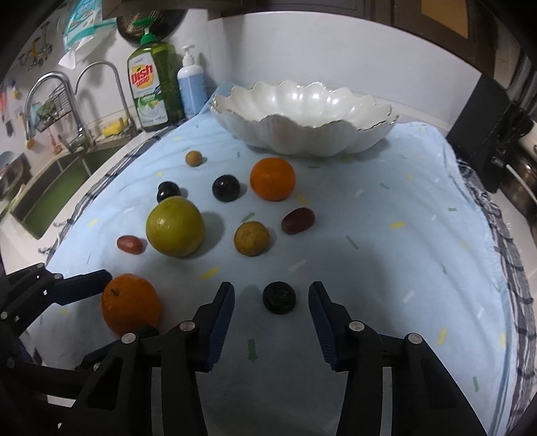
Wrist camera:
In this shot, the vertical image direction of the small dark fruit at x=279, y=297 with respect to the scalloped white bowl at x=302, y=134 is down.
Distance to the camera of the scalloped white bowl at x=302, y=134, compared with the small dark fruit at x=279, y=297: farther.
